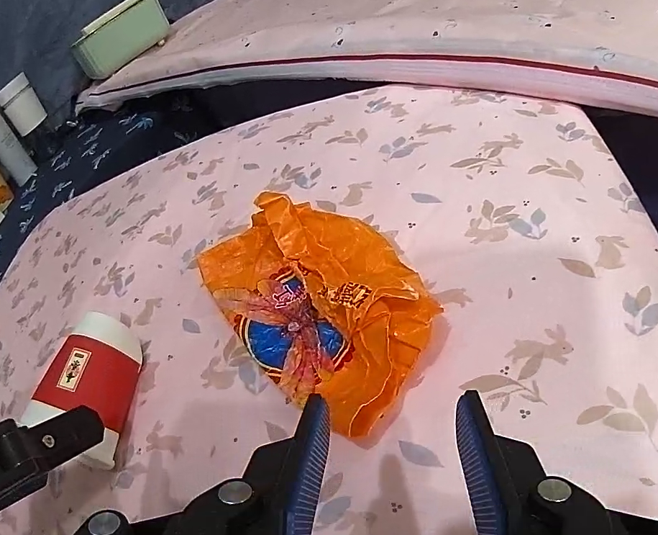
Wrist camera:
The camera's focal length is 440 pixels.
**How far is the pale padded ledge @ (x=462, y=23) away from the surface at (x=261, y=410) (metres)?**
That's roughly 0.342 metres.

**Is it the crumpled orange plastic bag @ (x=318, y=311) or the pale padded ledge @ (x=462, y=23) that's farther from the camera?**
The pale padded ledge is farther.

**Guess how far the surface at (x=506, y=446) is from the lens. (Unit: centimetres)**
It's about 8.8 centimetres away.

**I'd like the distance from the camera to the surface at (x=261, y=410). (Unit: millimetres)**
209 millimetres from the camera.

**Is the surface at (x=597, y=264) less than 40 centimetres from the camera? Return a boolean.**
true

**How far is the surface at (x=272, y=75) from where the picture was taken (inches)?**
Roughly 18.2 inches from the viewpoint.

